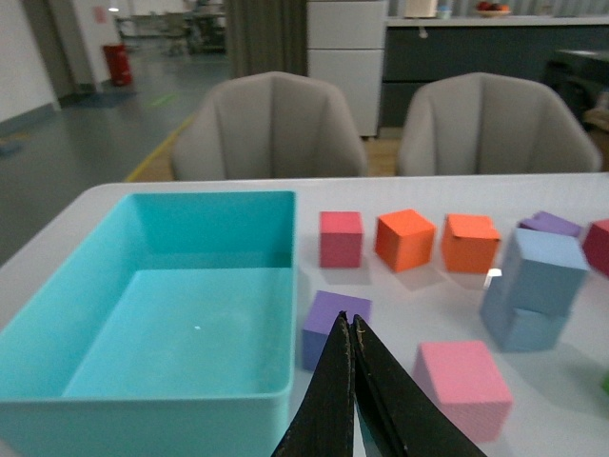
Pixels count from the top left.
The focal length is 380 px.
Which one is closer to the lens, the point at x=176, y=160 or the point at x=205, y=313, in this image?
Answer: The point at x=205, y=313 is closer.
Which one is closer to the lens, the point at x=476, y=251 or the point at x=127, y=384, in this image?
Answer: The point at x=127, y=384 is closer.
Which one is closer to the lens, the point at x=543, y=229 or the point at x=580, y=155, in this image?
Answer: The point at x=543, y=229 is closer.
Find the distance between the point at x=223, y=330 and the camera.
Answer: The camera is 17.1 inches from the point at x=223, y=330.
